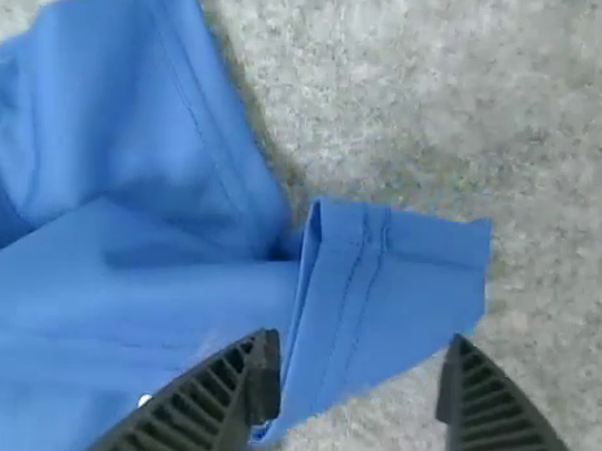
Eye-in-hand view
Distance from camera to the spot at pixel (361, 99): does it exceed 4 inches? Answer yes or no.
Yes
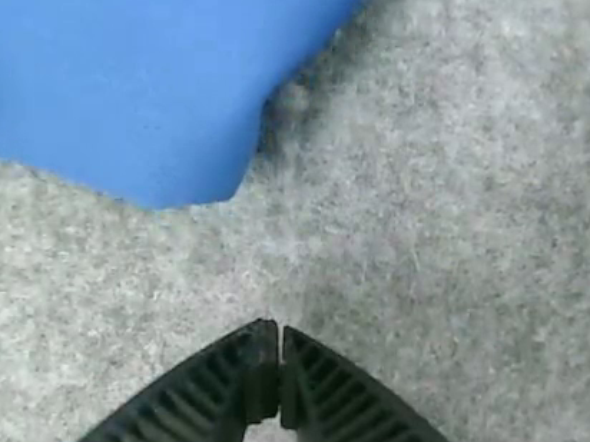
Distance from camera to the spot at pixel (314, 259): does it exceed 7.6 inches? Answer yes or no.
No
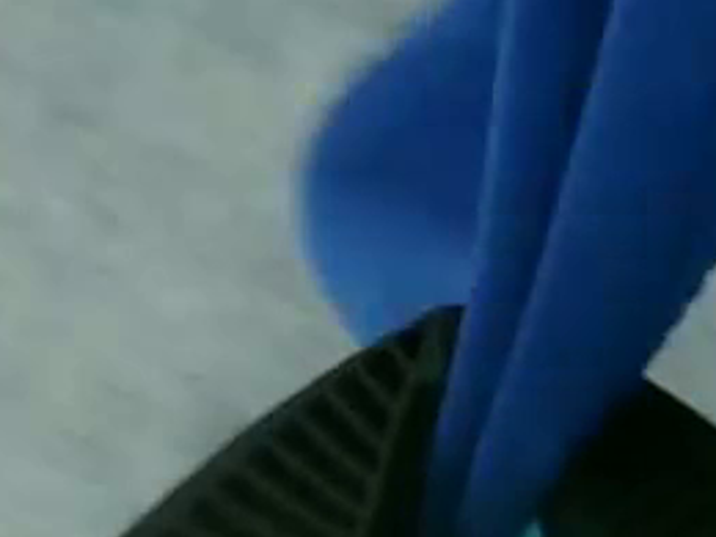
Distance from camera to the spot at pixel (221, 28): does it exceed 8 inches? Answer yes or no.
Yes
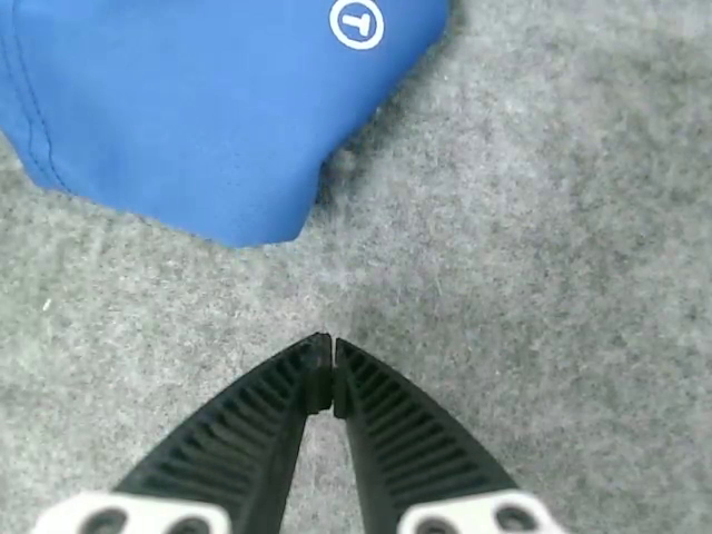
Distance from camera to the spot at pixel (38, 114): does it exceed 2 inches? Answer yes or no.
Yes
